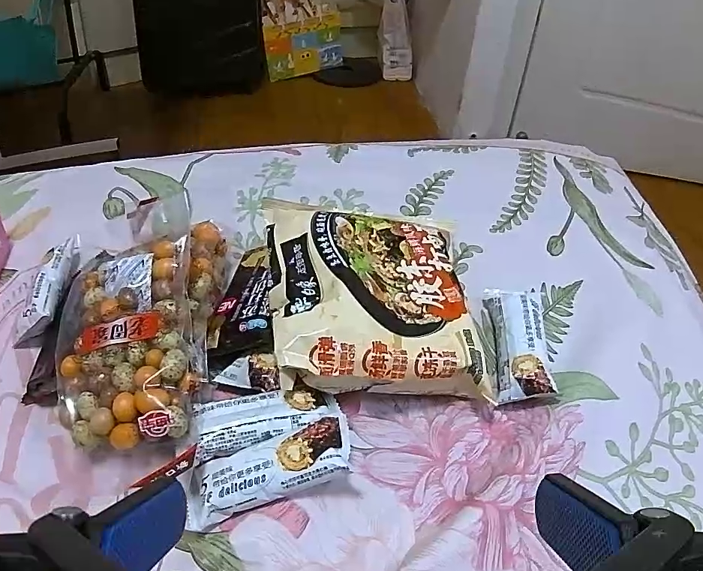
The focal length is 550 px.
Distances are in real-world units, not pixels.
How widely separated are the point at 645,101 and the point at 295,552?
149.2 centimetres

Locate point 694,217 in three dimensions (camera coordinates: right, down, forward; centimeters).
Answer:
(97.9, -22.2, 139.6)

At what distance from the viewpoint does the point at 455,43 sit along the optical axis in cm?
135.7

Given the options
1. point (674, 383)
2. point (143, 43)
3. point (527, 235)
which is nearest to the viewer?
point (674, 383)

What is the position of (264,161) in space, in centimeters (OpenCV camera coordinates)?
(-9.3, -13.5, 59.4)

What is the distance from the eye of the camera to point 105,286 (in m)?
0.364

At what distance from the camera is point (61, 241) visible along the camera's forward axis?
0.479m

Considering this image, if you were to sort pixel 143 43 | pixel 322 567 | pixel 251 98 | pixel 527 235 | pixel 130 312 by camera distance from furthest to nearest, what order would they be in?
pixel 251 98 > pixel 143 43 > pixel 527 235 > pixel 130 312 > pixel 322 567

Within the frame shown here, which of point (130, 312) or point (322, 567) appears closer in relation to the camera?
point (322, 567)

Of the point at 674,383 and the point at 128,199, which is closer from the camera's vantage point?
the point at 674,383

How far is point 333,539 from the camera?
296 millimetres

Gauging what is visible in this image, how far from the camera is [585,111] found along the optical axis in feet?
4.469

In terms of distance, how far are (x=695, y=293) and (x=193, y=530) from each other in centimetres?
48.9

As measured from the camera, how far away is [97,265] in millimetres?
382

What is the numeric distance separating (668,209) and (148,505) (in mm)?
1626

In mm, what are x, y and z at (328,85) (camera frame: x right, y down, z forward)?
(-74, -644, 1724)

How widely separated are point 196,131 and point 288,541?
138.4cm

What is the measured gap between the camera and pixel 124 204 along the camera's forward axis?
515 millimetres

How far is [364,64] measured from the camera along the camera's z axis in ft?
5.886

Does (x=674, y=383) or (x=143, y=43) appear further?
(x=143, y=43)

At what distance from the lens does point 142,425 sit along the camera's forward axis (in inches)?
11.80

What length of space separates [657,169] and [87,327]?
5.327ft

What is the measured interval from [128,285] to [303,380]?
0.136 metres
